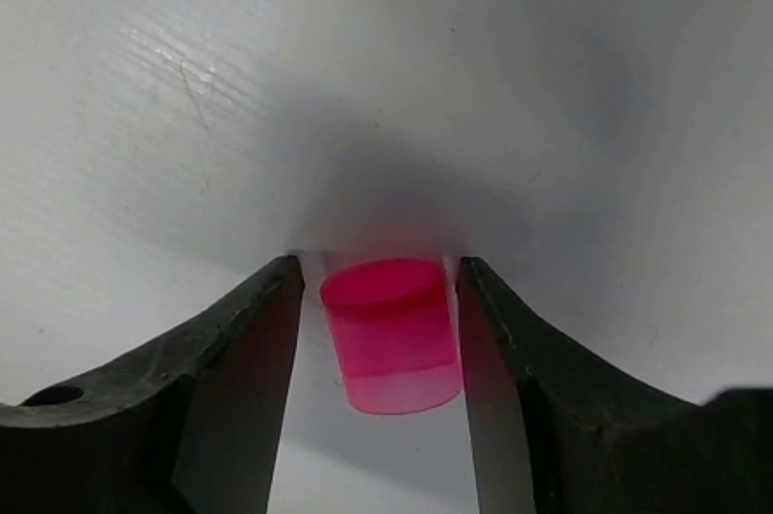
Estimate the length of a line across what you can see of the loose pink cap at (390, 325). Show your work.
Actual size ≈ 3.4 cm
Opposite edges: (385, 257), (397, 413)
Size in the image = √((397 − 385)² + (413 − 257)²) = 156 px
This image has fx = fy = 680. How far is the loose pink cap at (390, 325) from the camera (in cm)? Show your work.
Distance from the camera = focal length × actual size ÷ size in the image = 680 × 3.4 ÷ 156 = 14.8 cm
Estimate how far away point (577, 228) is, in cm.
14.3
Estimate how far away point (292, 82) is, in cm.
12.9
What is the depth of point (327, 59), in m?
0.13
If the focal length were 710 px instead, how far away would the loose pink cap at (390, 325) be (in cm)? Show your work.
Distance from the camera = focal length × actual size ÷ size in the image = 710 × 3.4 ÷ 156 = 15.5 cm
